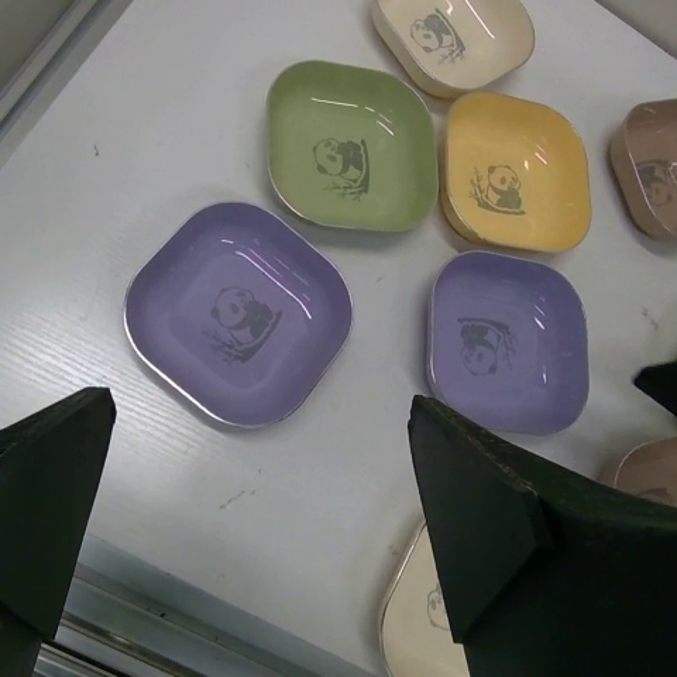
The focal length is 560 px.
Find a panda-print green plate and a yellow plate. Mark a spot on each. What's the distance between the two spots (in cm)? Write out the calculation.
Panda-print green plate: pixel (353, 141), depth ≈ 47.1 cm
Yellow plate: pixel (515, 158), depth ≈ 51.0 cm
Offset across the image ≈ 15.6 cm
Depth offset = 51.0 − 47.1 = 3.9 cm
Distance = √(offset across the image² + depth offset²) = √(15.6² + 3.9²) = 16.1 cm
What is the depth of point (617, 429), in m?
0.48
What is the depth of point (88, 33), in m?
0.44
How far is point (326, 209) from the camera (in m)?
0.45
